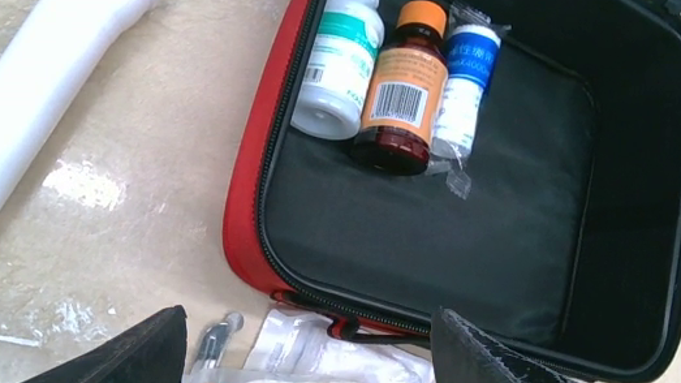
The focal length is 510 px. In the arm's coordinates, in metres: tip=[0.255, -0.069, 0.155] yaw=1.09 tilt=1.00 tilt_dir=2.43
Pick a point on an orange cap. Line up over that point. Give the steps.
Orange cap: pixel (421, 12)
Going straight down, the gripper lands at: (232, 308)
Offset right in the image ≈ 0.099 m
Offset up in the image ≈ 0.171 m
Image right, in the arm's axes = (cos(yaw), sin(yaw)) = (cos(1.09), sin(1.09)) = (0.462, 0.887)
Image up, in the arm's axes = (-sin(yaw), cos(yaw)) = (-0.887, 0.462)
Move = offset right · image right + offset up · image up = 0.099 · (0.462, 0.887) + 0.171 · (-0.887, 0.462) = (-0.106, 0.167) m
New position = tip + move = (0.255, -0.069) + (-0.106, 0.167) = (0.149, 0.098) m
Length of the move = √((-0.106)² + 0.167²) = 0.198 m
Lined up before the move (within 0.02 m)? 0.198 ≥ 0.02, so no
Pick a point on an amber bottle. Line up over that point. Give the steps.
Amber bottle: pixel (392, 142)
Going straight down, the gripper lands at: (232, 308)
Offset right in the image ≈ 0.076 m
Offset up in the image ≈ 0.088 m
Image right, in the arm's axes = (cos(yaw), sin(yaw)) = (cos(1.09), sin(1.09)) = (0.462, 0.887)
Image up, in the arm's axes = (-sin(yaw), cos(yaw)) = (-0.887, 0.462)
Move = offset right · image right + offset up · image up = 0.076 · (0.462, 0.887) + 0.088 · (-0.887, 0.462) = (-0.043, 0.108) m
New position = tip + move = (0.255, -0.069) + (-0.043, 0.108) = (0.212, 0.039) m
Length of the move = √((-0.043)² + 0.108²) = 0.116 m
Lined up before the move (within 0.02 m)? 0.116 ≥ 0.02, so no
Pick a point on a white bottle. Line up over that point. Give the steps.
White bottle: pixel (350, 29)
Going straight down, the gripper lands at: (232, 308)
Offset right in the image ≈ 0.049 m
Offset up in the image ≈ 0.145 m
Image right, in the arm's axes = (cos(yaw), sin(yaw)) = (cos(1.09), sin(1.09)) = (0.462, 0.887)
Image up, in the arm's axes = (-sin(yaw), cos(yaw)) = (-0.887, 0.462)
Move = offset right · image right + offset up · image up = 0.049 · (0.462, 0.887) + 0.145 · (-0.887, 0.462) = (-0.106, 0.110) m
New position = tip + move = (0.255, -0.069) + (-0.106, 0.110) = (0.149, 0.041) m
Length of the move = √((-0.106)² + 0.110²) = 0.153 m
Lined up before the move (within 0.02 m)? 0.153 ≥ 0.02, so no
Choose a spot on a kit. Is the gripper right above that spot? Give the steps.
Kit: pixel (565, 255)
Going straight down, the gripper lands at: (232, 308)
Offset right in the image ≈ 0.231 m
Offset up in the image ≈ 0.035 m
Image right, in the arm's axes = (cos(yaw), sin(yaw)) = (cos(1.09), sin(1.09)) = (0.462, 0.887)
Image up, in the arm's axes = (-sin(yaw), cos(yaw)) = (-0.887, 0.462)
Move = offset right · image right + offset up · image up = 0.231 · (0.462, 0.887) + 0.035 · (-0.887, 0.462) = (0.076, 0.221) m
New position = tip + move = (0.255, -0.069) + (0.076, 0.221) = (0.331, 0.152) m
Length of the move = √(0.076² + 0.221²) = 0.234 m
Lined up (within 0.02 m)? 0.234 ≥ 0.02, so no
